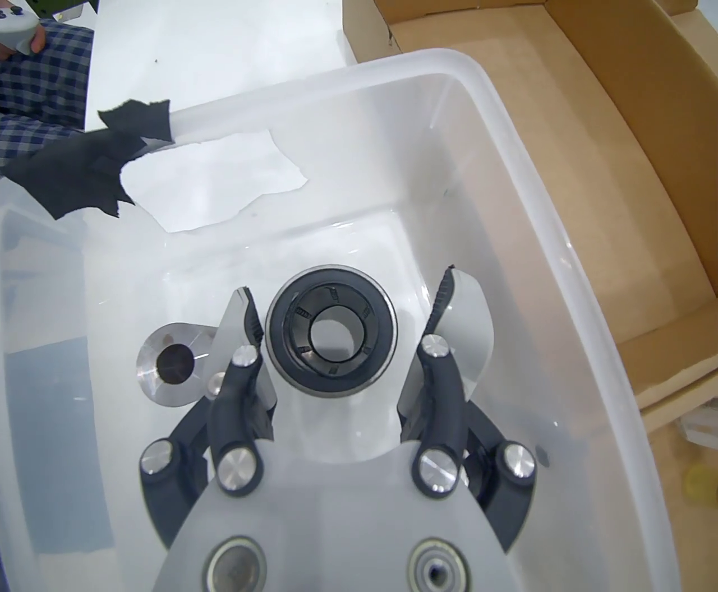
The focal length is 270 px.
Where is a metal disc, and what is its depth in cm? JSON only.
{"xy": [169, 365], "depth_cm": 12.3}
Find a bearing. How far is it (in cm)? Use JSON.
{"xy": [332, 337], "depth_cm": 16.9}
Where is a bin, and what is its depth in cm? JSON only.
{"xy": [505, 167], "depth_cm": 8.8}
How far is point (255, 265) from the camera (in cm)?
18.2
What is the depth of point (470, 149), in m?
0.10
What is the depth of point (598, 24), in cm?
19.0
